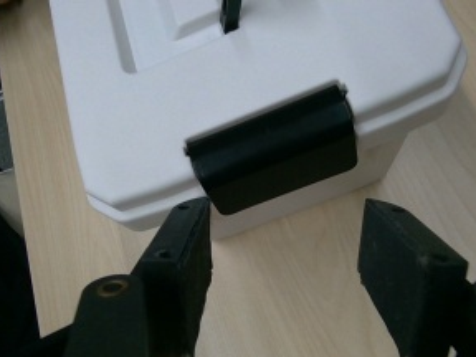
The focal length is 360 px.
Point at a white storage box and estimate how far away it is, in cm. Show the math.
Position in the image: (174, 85)
Endpoints: (70, 118), (433, 118)
Span in the image = 433 - 70 = 363 px
Real span ≈ 16.8 cm
Distance from the camera = focal length · real span / span in the image = 360 · 16.8 / 363 = 16.7 cm
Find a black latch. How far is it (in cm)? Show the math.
Position in the image: (276, 152)
Endpoints: (199, 180), (352, 123)
Span in the image = √((352 - 199)² + (180 - 123)²) = 163 px
Real span ≈ 6.6 cm
Distance from the camera = focal length · real span / span in the image = 360 · 6.6 / 163 = 14.6 cm
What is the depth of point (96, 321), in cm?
5.9
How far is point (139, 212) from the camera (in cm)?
16.2
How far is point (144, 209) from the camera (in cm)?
16.1
